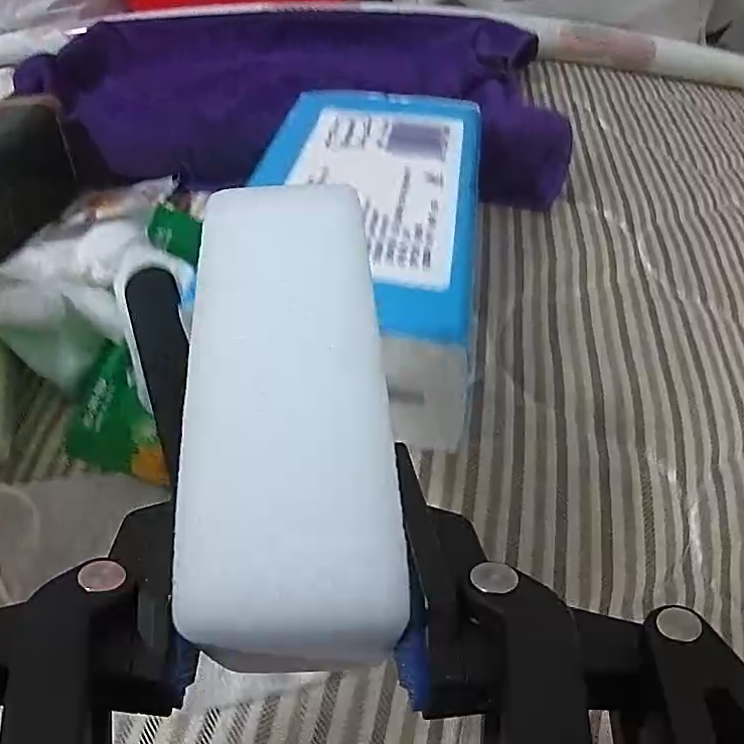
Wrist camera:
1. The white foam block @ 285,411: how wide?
1.3 in
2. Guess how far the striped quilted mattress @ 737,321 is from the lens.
9.4 in
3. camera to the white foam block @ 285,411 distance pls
3.7 in
